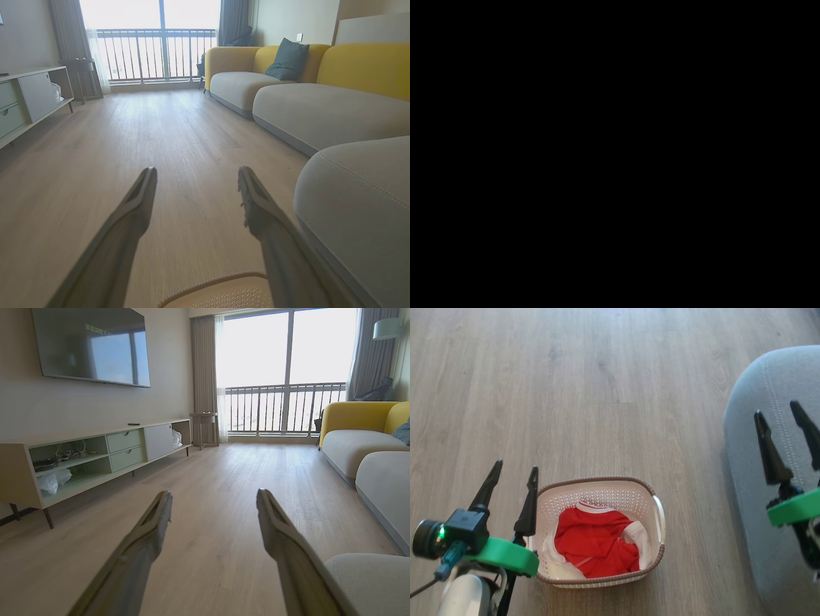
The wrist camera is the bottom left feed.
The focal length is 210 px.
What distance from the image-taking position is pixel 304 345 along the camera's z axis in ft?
9.652

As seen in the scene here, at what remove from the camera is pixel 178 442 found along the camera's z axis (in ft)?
8.178

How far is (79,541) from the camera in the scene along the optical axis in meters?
1.110

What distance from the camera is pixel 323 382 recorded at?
294.9 centimetres

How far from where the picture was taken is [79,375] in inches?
62.59

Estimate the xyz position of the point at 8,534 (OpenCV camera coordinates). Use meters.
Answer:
(-1.123, 0.411, 1.212)

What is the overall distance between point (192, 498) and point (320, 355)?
280.8 centimetres

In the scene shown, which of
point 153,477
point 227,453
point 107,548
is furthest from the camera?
point 227,453

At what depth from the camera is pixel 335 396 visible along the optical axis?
2.936 m

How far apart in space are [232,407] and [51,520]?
300.6 centimetres

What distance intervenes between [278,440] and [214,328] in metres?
1.954

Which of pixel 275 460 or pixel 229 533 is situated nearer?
pixel 229 533

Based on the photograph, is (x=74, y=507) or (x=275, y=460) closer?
(x=74, y=507)

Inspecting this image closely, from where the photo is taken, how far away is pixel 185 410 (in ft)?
10.898

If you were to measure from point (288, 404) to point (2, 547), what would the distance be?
3.447 meters

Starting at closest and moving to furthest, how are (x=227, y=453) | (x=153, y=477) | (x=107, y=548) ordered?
1. (x=107, y=548)
2. (x=153, y=477)
3. (x=227, y=453)

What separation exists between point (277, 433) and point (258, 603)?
9.876ft

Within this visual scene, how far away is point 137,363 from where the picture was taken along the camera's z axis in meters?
2.169

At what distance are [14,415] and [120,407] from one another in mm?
899

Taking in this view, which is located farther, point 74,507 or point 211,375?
point 211,375

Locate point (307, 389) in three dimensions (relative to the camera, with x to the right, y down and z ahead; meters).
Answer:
(1.516, -1.065, 3.079)

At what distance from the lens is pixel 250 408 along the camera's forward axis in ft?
11.442

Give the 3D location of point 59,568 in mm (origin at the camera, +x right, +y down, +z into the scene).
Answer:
(-631, 464, 924)
